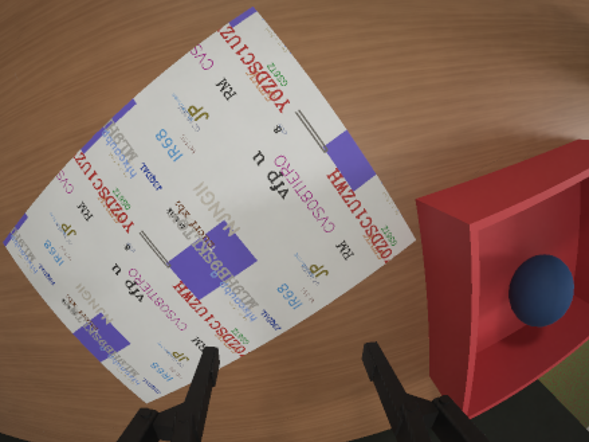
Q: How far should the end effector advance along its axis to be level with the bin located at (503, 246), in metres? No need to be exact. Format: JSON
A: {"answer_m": 0.09}
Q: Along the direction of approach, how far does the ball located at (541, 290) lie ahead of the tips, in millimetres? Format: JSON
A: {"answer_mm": 39}
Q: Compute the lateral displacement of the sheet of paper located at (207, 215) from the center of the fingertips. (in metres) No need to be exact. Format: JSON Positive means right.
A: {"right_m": -0.05}
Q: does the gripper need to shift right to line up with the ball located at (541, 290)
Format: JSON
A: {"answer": true}
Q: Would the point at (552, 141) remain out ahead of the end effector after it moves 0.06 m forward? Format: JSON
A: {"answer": true}
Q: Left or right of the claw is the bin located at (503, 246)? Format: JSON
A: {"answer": "right"}
